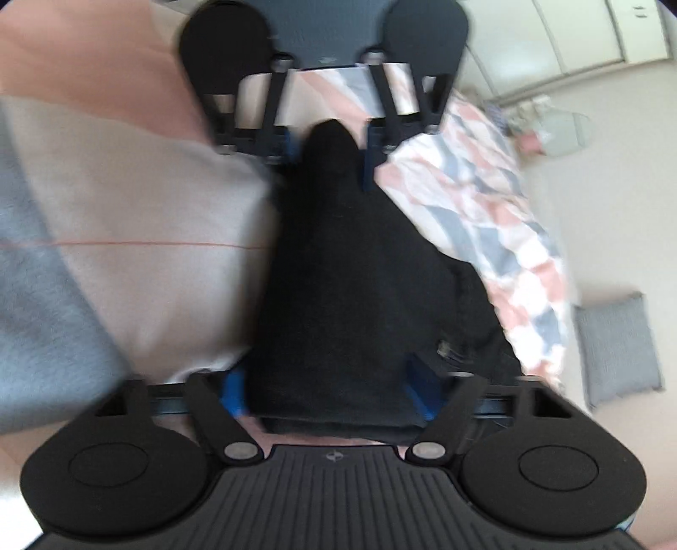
- the bedspread near column 126, row 211 distance from lens: 11.2 cm.
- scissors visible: No.
- far object the surface at column 573, row 273 vs the surface at column 534, row 84: The surface at column 534, row 84.
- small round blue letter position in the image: Not visible.
